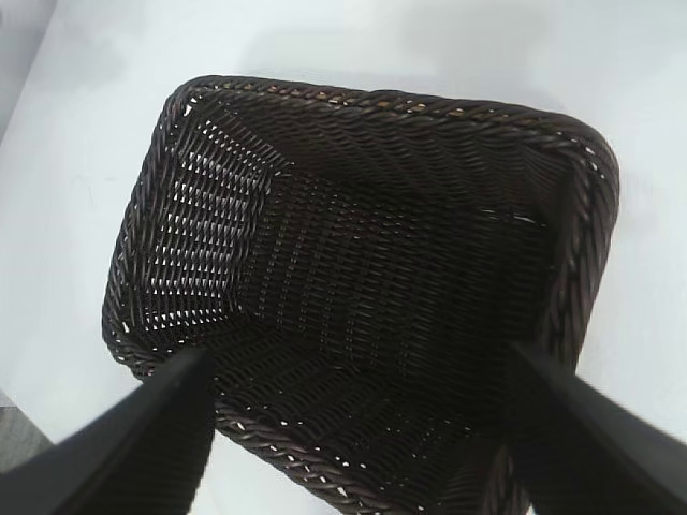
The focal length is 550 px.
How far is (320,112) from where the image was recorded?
302 millimetres

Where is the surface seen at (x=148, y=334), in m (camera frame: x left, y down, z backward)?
(0.132, 0.059, -0.368)

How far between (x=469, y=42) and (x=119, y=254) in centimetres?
28.1

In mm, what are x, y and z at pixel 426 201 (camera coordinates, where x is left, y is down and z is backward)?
(-53, -30, -364)

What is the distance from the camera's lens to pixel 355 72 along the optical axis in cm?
42.9

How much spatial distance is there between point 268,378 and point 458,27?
10.84 inches

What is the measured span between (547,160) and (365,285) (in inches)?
6.50

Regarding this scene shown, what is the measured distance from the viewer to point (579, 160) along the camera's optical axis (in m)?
0.223

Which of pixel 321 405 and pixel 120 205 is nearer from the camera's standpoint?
pixel 321 405

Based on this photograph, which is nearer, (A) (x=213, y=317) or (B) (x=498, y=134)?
(B) (x=498, y=134)

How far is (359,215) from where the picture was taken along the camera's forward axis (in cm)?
38.9

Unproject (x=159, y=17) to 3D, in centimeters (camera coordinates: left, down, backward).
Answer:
(19.5, -23.8, -57.8)

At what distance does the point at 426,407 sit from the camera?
331 mm

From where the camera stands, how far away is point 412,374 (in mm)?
340

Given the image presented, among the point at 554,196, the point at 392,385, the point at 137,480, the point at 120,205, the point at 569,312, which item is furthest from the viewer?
the point at 120,205

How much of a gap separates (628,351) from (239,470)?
0.867 ft

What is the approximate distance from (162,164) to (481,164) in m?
0.213

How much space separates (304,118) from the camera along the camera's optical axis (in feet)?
1.051

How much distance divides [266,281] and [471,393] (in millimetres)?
172

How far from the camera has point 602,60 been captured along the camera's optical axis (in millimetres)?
339

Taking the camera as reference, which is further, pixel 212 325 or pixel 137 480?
pixel 212 325

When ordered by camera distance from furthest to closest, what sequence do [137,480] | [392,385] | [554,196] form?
[392,385]
[554,196]
[137,480]

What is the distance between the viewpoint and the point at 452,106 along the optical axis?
0.851 feet
